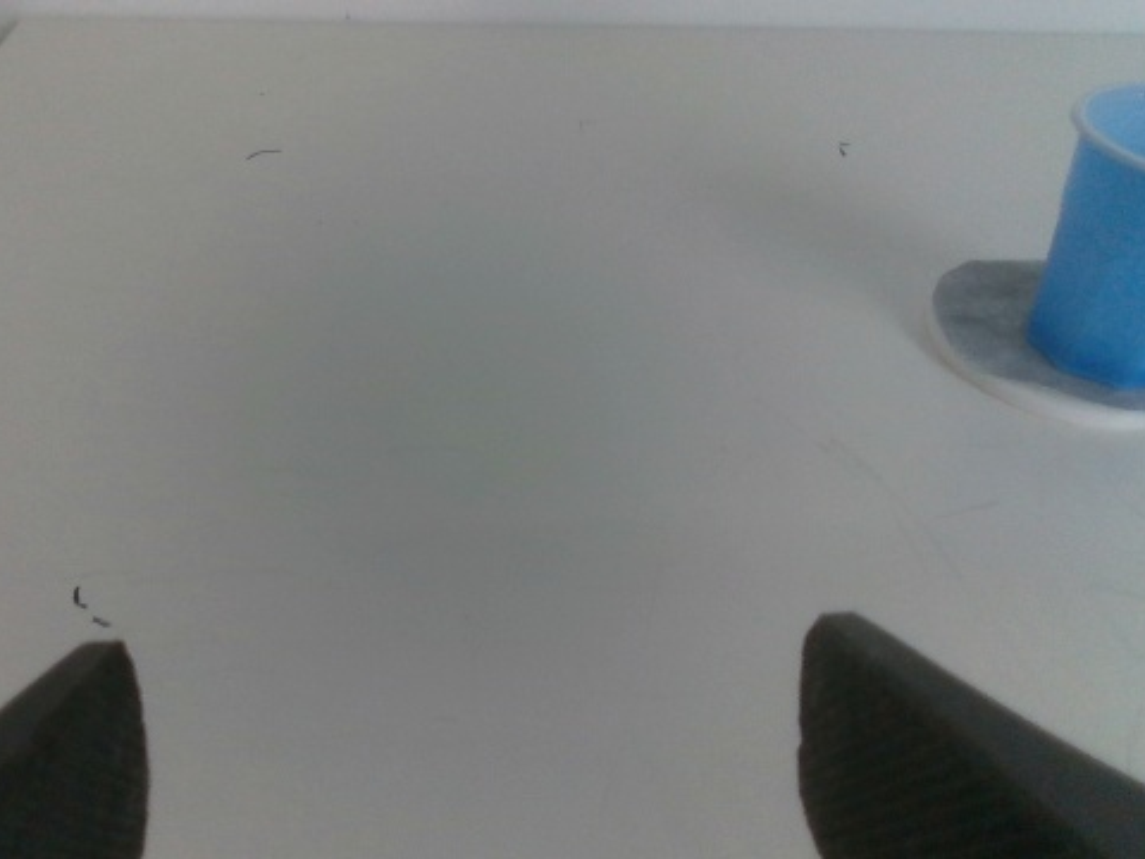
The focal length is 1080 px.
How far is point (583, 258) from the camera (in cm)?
39.5
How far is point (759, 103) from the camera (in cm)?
50.2
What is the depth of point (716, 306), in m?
0.373
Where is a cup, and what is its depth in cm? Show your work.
Position in the image: (1122, 301)
Edges: (1118, 87), (1118, 387)
Apparent span = 387 - 87 = 300 px
Real span: about 8.9 cm
Distance = focal length * real span / apparent span = 1080 * 8.9 / 300 = 32.0 cm
